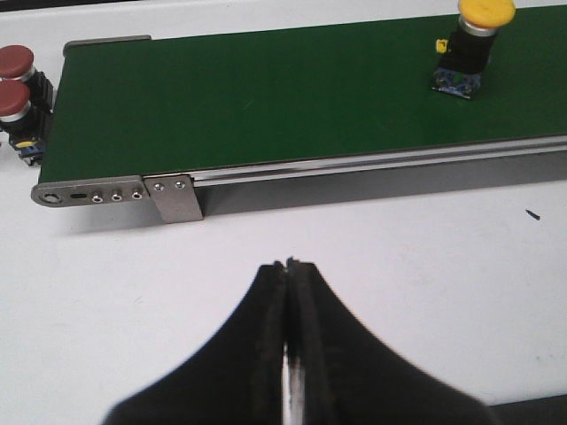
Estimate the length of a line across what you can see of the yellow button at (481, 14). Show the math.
True span ≈ 3.5 cm
Edge pixels: (462, 14), (514, 14)
Span in pixels = 514 - 462 = 52 px
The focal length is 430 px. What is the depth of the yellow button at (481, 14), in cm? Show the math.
Depth = focal length · true span / span in pixels = 430 · 3.5 / 52 = 28.9 cm
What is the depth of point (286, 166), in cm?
32.9
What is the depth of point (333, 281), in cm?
35.1
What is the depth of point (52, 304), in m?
0.342
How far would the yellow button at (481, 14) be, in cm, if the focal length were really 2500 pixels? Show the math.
Depth = focal length · true span / span in pixels = 2500 · 3.5 / 52 = 168.3 cm
